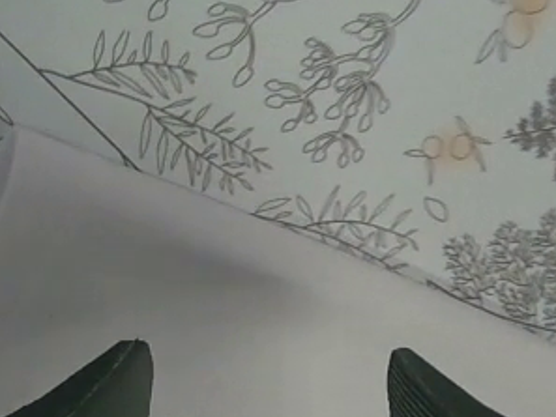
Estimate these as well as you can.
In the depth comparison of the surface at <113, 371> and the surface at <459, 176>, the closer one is the surface at <113, 371>.
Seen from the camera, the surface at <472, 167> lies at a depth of 7.8 in.
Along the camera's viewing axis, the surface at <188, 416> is 7.1 in out.
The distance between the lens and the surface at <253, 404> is 7.4 in.
